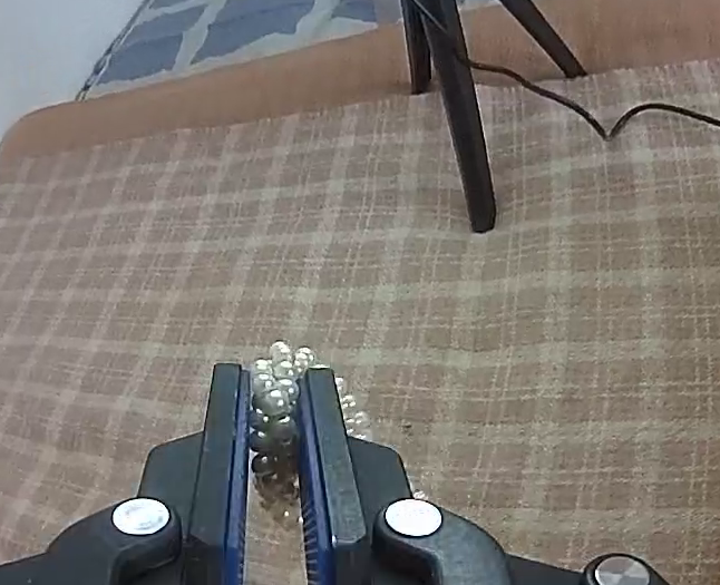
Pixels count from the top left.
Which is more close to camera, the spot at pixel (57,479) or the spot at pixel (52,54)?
the spot at pixel (57,479)
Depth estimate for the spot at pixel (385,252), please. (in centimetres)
about 38.9 centimeters
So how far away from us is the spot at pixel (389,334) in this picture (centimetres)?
about 35.6 centimeters
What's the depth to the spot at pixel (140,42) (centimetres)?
about 71.8 centimeters
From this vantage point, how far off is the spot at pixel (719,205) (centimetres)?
about 32.1 centimeters
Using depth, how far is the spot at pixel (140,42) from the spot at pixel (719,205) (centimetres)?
about 63.8 centimeters
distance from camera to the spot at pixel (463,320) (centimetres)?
about 34.3 centimeters
